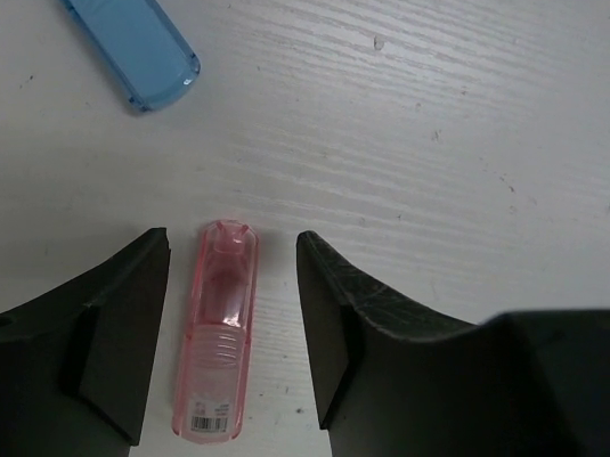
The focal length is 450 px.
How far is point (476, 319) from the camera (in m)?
0.184
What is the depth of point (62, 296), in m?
0.090
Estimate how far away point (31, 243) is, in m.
0.161
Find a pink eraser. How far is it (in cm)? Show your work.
Location: (216, 351)
Opposite edges: (186, 328), (251, 336)
Span in the image = √((251 - 186)² + (336 - 328)²) = 65 px
True span ≈ 2.4 cm
Depth = focal length × true span / span in the image = 450 × 2.4 / 65 = 16.6 cm
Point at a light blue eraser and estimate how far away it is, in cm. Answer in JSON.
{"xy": [155, 64], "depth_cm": 14.4}
